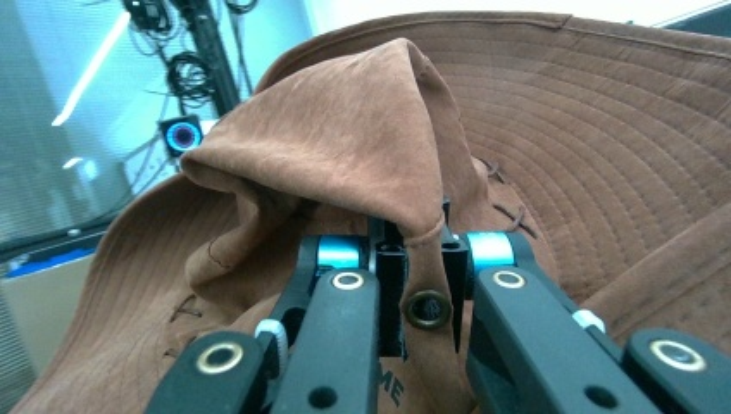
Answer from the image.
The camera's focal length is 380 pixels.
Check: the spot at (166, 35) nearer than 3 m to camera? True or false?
True
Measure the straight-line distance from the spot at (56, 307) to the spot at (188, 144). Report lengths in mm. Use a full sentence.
The spot at (188, 144) lies at a distance from the spot at (56, 307) of about 898 mm.
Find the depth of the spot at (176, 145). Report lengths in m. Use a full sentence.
The spot at (176, 145) has a depth from the camera of 1.224 m.
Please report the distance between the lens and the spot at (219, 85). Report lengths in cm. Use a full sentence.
The spot at (219, 85) has a depth from the camera of 138.2 cm.
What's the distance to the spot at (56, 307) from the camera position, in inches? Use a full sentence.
From the viewpoint of this photo, the spot at (56, 307) is 57.3 in away.
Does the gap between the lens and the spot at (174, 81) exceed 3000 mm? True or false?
False
